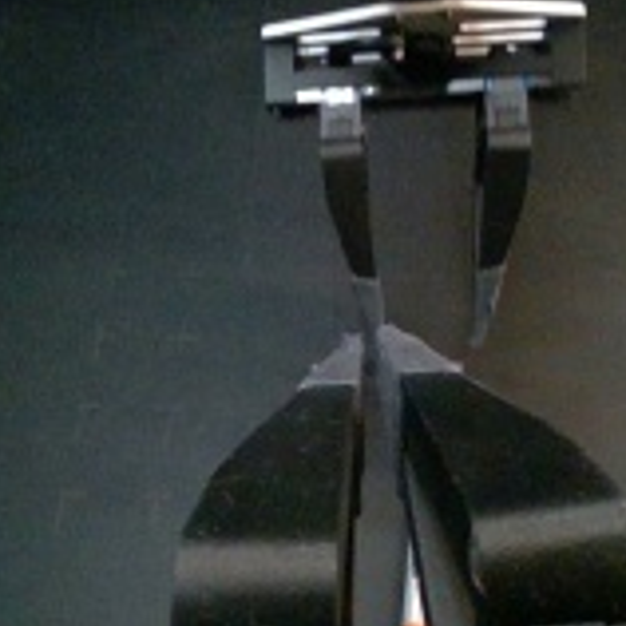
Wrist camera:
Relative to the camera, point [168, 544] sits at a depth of 343 millimeters.
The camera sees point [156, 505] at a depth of 355 millimeters.
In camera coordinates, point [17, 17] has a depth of 606 millimeters.
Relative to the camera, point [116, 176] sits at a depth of 489 millimeters.
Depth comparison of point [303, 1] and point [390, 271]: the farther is point [303, 1].
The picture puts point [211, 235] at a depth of 457 millimeters.
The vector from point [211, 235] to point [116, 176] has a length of 94 millimeters.
